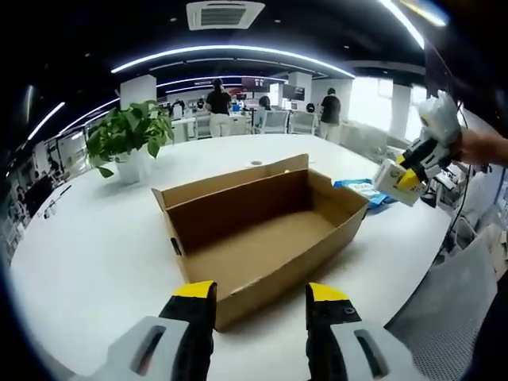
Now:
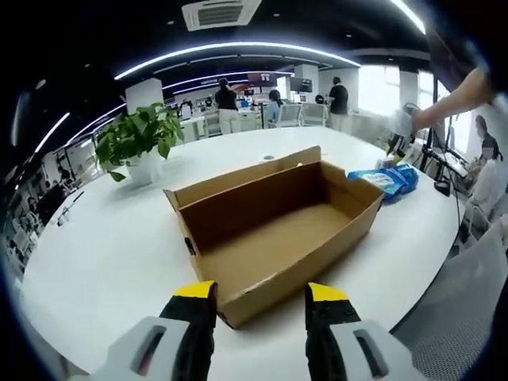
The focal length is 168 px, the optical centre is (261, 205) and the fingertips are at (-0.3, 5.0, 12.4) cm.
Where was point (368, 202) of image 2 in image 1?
[353, 210]
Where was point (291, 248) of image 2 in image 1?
[276, 252]
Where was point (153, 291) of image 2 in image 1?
[139, 291]
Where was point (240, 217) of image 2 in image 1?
[227, 220]
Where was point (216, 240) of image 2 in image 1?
[202, 241]
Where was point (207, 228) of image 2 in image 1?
[193, 229]
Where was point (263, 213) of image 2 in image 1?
[248, 217]
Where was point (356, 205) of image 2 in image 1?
[341, 213]
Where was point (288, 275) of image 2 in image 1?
[273, 278]
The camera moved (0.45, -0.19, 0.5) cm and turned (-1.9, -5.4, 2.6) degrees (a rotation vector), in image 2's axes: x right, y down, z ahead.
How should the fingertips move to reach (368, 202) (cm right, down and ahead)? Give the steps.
Same point in image 1: (353, 210)
Lens distortion: too large to triangulate
Depth ≈ 25.8 cm
Right of the camera ≈ 19.4 cm
Down from the camera ≈ -0.7 cm
Offset = (right, down, depth) - fingertips = (19.4, -0.7, 25.8) - (-0.3, 5.0, 12.4) = (19.7, -5.7, 13.4) cm
Between the fingers? no
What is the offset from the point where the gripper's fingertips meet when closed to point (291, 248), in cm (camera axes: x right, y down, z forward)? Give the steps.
Same point in image 1: (276, 252)
Lens distortion: small
With the camera's turn undone = (276, 252) rotated by (1.9, 5.4, -2.6) degrees = (294, 246)
Shift in x = 294 - 291 = 3 px, too small to triangulate
Depth ≈ 26.2 cm
Right of the camera ≈ 4.9 cm
Down from the camera ≈ 6.8 cm
Offset = (right, down, depth) - fingertips = (4.9, 6.8, 26.2) - (-0.3, 5.0, 12.4) = (5.2, 1.8, 13.8) cm
Between the fingers? no
